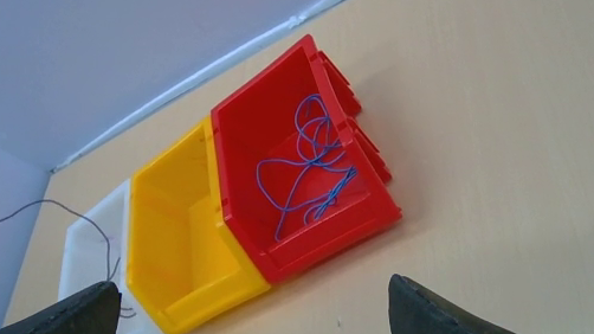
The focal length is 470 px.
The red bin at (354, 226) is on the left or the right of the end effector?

right

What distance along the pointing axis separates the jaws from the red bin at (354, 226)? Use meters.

0.142 m

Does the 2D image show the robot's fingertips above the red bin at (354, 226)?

no

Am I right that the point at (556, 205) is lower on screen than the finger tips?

no

